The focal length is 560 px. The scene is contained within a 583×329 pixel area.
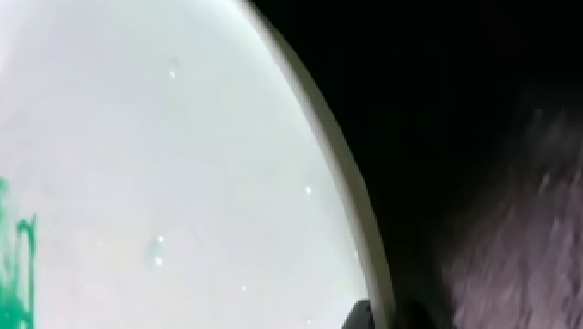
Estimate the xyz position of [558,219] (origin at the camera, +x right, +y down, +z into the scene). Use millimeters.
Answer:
(67, 14, 132)

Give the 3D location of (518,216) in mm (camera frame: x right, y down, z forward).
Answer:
(58, 13, 137)

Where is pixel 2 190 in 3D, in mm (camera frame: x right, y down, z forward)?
(-75, 7, 162)

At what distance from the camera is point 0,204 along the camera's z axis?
0.535ft

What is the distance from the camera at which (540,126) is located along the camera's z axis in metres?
0.128

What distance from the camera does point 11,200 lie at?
0.161 m

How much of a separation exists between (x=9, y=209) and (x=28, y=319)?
0.097ft

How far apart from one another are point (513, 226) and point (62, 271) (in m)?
0.116

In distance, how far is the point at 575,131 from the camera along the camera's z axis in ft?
0.409

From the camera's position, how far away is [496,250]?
5.61 inches

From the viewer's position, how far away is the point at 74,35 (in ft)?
0.476

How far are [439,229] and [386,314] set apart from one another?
6.9cm

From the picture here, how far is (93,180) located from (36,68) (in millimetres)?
33

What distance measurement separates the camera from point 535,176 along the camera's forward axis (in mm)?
132

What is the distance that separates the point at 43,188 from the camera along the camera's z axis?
15.5 cm

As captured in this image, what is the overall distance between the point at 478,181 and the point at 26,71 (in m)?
0.119

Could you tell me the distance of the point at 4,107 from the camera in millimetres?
158
